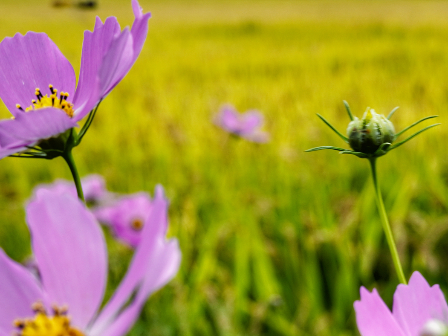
The z-distance from the camera to the flower center disc seen at column 47, row 328 is 17.5cm.
The green flower stem seen at column 391, row 243 sits 19.3cm from the camera.
The distance from the pink petal seen at column 68, row 253 to the flower center disc seen at column 47, row 328 is 1.8cm.
The green flower stem seen at column 391, row 243 and the spot at pixel column 158, row 265 sit about 7.5cm from each other.
The camera sees the pink petal seen at column 68, row 253 at a depth of 17.2cm.
Comparing the spot at pixel column 158, row 265 and the spot at pixel column 36, row 284, the more distant object is the spot at pixel column 36, row 284.
The distance between the camera and the spot at pixel column 58, row 320 comes out to 17.6cm.
The range from the camera to the spot at pixel column 60, row 228 is 17.0cm.
